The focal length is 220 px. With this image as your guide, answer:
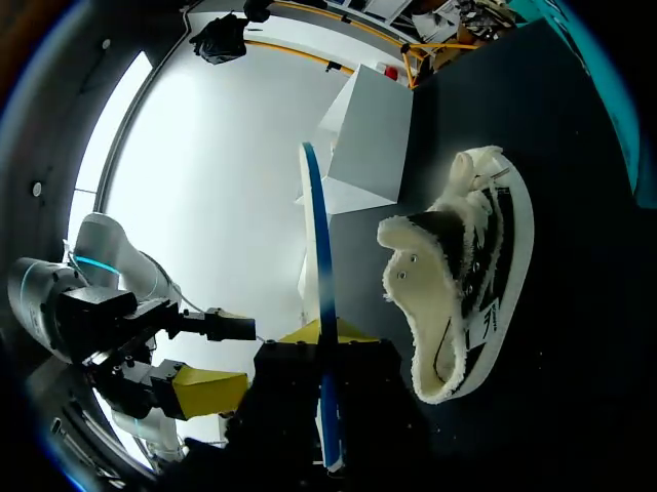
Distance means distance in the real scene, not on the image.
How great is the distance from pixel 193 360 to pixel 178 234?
42.38 inches

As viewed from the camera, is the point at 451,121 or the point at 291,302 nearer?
the point at 451,121

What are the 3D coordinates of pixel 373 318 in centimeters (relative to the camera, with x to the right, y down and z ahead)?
(7.8, 13.2, 36.6)

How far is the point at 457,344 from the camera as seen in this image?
121mm

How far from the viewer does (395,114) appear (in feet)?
1.214

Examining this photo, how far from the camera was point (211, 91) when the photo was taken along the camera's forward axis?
1.224 metres

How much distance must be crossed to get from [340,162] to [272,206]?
124.7 centimetres

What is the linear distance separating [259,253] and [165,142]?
1183 millimetres

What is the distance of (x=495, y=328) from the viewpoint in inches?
4.96

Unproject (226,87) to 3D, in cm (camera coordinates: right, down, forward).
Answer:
(-83.8, -127.4, 125.7)

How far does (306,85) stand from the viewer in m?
1.456

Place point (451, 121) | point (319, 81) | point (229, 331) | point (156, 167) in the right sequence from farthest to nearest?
point (319, 81)
point (156, 167)
point (451, 121)
point (229, 331)

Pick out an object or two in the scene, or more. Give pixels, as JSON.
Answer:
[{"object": "bench", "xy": [575, 337]}, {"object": "insole", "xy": [320, 237]}]

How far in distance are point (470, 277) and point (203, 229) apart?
1.595m

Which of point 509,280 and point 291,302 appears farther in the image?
point 291,302

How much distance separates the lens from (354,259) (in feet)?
1.635

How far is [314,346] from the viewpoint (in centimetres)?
8.3

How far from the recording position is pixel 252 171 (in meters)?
1.428
